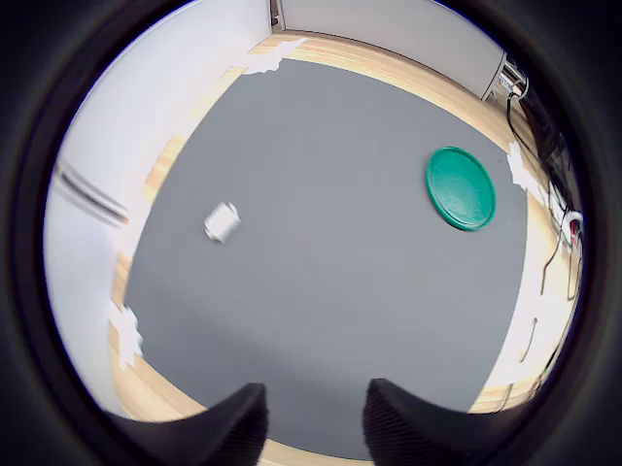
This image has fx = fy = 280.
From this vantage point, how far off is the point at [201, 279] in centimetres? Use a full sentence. In camera coordinates, the point at [201, 279] has a depth of 21.6 cm.
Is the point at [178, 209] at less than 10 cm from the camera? no
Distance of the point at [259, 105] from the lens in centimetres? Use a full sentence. The camera is separated from the point at [259, 105] by 25.4 cm.
